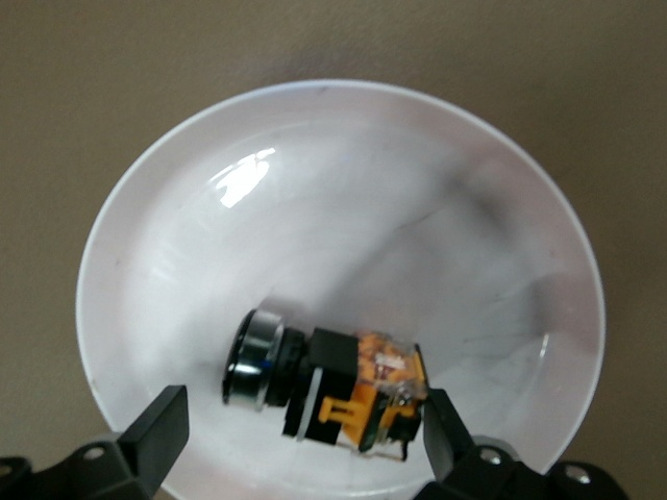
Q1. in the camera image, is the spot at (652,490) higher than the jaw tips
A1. no

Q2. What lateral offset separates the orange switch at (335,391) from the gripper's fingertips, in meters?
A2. right by 0.010 meters

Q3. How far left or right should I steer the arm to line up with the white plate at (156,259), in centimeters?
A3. left by 5.8 centimeters

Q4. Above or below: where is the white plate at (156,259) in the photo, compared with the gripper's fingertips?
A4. above

